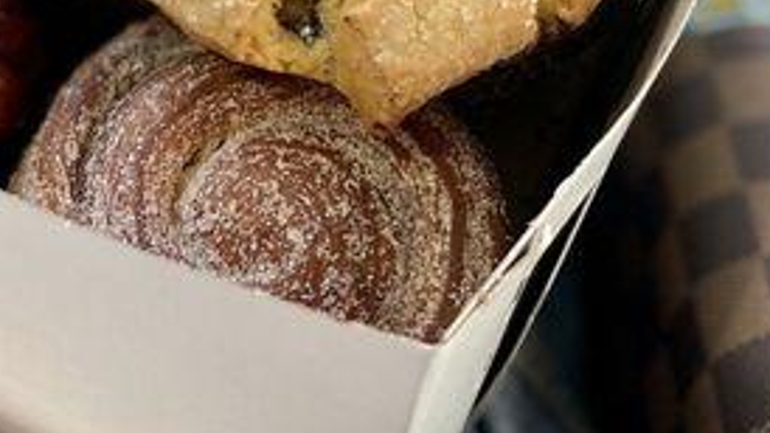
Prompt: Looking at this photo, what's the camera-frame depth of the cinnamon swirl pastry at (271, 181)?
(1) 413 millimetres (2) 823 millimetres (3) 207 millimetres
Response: (1)

